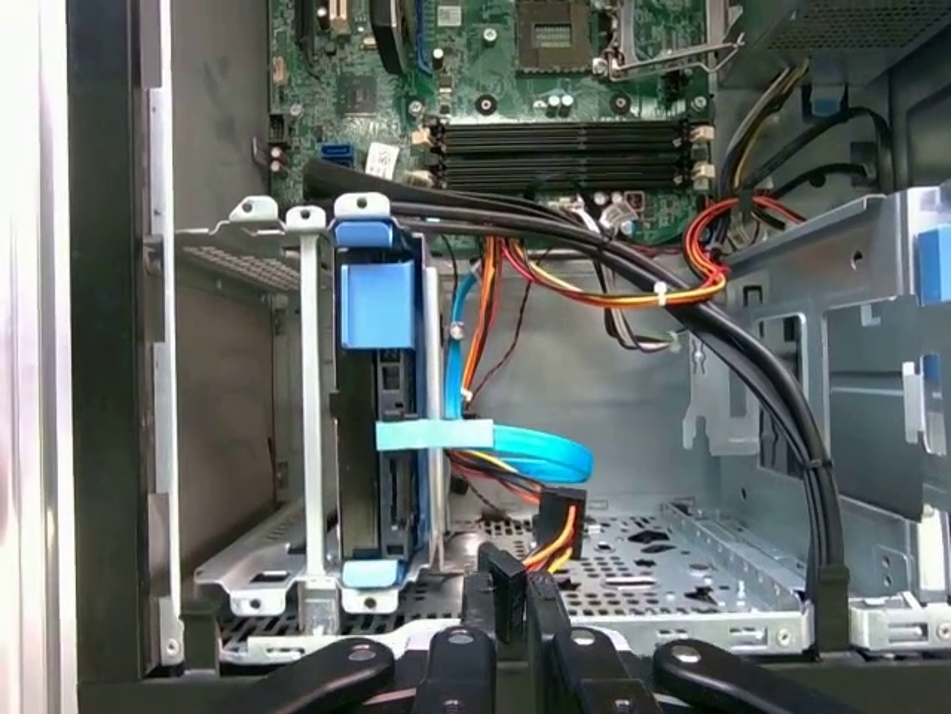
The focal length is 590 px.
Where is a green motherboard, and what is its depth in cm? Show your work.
Pixel: (477, 73)
Opposite edges: (270, 102), (705, 98)
Size in pixels = √((705 − 270)² + (102 − 98)²) = 435 px
Actual size ≈ 24.1 cm
Distance = focal length × actual size ÷ size in pixels = 590 × 24.1 ÷ 435 = 32.7 cm
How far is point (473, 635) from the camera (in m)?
0.114
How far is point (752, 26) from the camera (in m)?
0.287
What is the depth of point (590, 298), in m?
0.246
